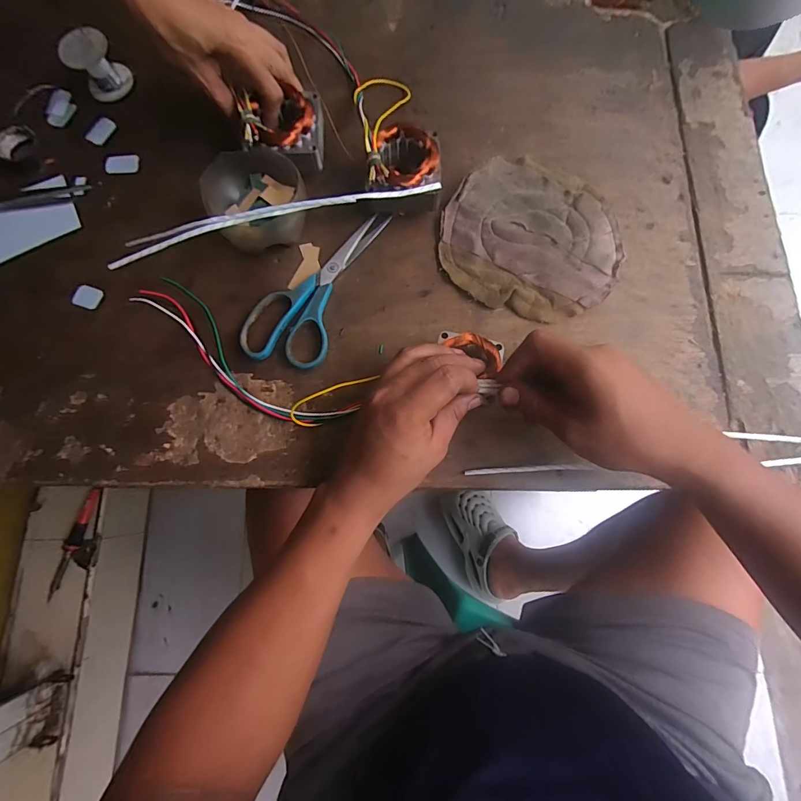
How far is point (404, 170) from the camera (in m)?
0.372
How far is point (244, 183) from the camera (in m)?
0.364
